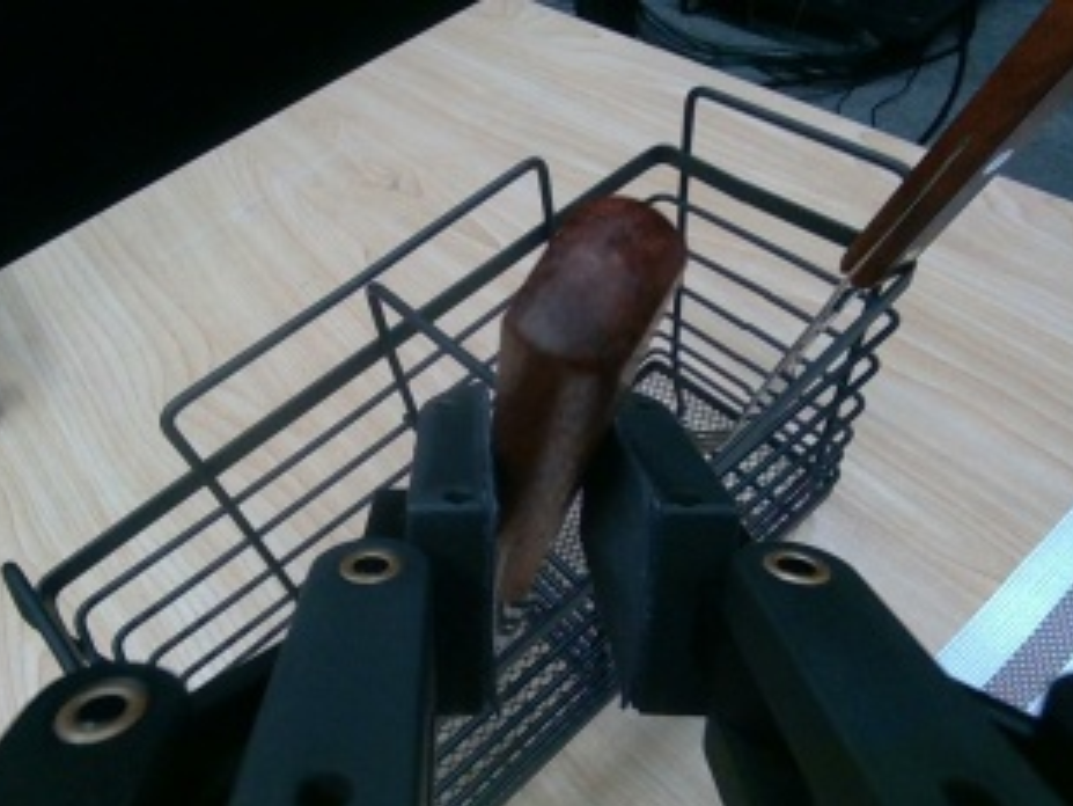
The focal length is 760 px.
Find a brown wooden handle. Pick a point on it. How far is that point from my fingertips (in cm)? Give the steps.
Where the fingertips would meet: at (523, 460), depth ≈ 11.2 cm
Brown wooden handle: at (942, 182), depth ≈ 14.7 cm
Ahead = object depth - fingertip depth = 14.7 - 11.2 = 3.5 cm
Right of the fingertips ≈ 8.5 cm
Down from the fingertips ≈ -5.2 cm
Distance = √(ahead² + right² + down²) = √(3.5² + 8.5² + (-5.2)²) = 10.6 cm
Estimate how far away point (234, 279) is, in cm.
42.5
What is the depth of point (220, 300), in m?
0.416
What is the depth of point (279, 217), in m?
0.455
